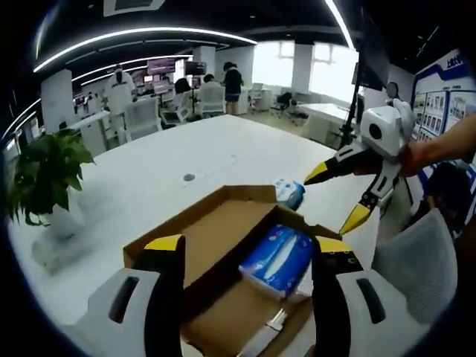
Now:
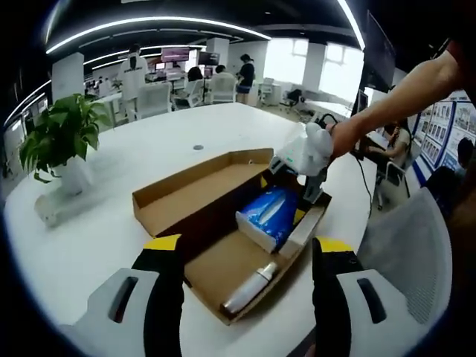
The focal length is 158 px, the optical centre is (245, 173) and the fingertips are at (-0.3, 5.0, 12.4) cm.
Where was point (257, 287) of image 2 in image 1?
[267, 339]
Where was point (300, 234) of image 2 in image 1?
[308, 284]
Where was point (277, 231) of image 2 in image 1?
[286, 282]
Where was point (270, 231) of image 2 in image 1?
[277, 284]
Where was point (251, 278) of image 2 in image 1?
[261, 331]
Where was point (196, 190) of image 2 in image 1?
[191, 242]
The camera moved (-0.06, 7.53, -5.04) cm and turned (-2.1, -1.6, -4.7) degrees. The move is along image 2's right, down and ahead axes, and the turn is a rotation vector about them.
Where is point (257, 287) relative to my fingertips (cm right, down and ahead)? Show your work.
Same point in image 1: (267, 339)
Lens distortion: too large to triangulate
Depth ≈ 19.4 cm
Right of the camera ≈ 1.9 cm
Down from the camera ≈ 17.4 cm
From the fingertips = (right, down, depth) - fingertips = (1.9, 17.4, 19.4) - (-0.3, 5.0, 12.4) = (2.2, 12.4, 7.0) cm
If I closed now, would that point be between the fingertips? no
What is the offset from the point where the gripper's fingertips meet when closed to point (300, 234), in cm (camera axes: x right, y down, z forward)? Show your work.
Same point in image 1: (308, 284)
Lens distortion: too large to triangulate
Depth ≈ 24.2 cm
Right of the camera ≈ 9.3 cm
Down from the camera ≈ 10.4 cm
From the fingertips = (right, down, depth) - fingertips = (9.3, 10.4, 24.2) - (-0.3, 5.0, 12.4) = (9.6, 5.4, 11.8) cm
If I closed now, would that point be between the fingertips? no
